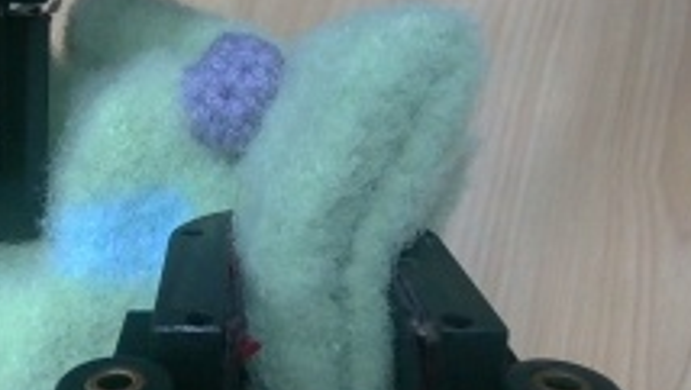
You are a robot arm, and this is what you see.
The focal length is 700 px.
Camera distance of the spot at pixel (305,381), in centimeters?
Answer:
8.4 cm
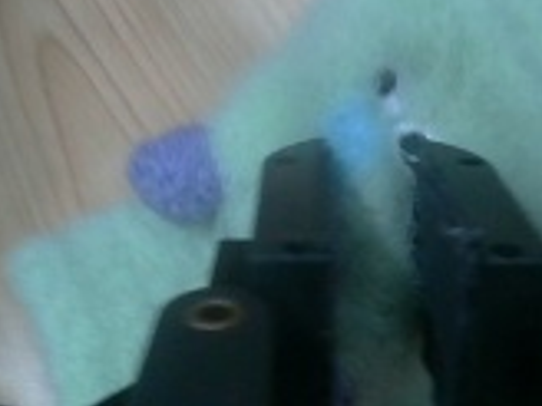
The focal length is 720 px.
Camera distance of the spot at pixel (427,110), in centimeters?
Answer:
10.6 cm
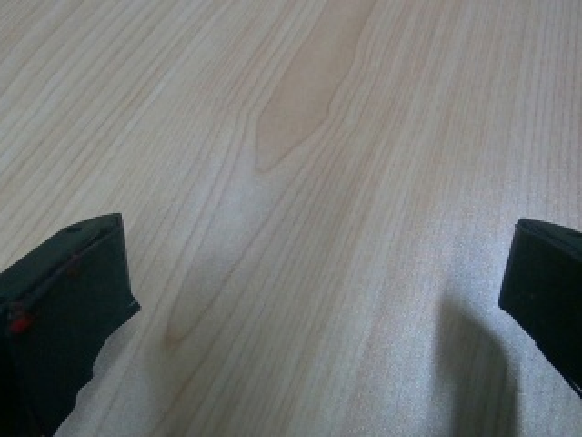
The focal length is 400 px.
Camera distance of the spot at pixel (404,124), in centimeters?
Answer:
13.5 cm
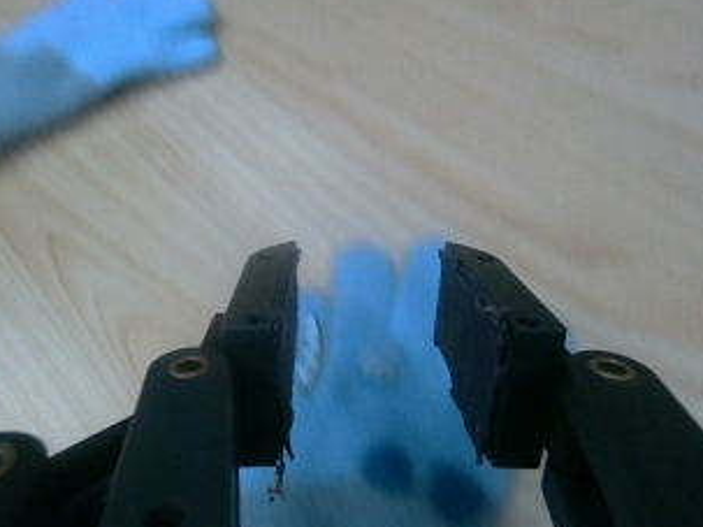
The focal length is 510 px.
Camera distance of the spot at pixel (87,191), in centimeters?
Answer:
18.3 cm
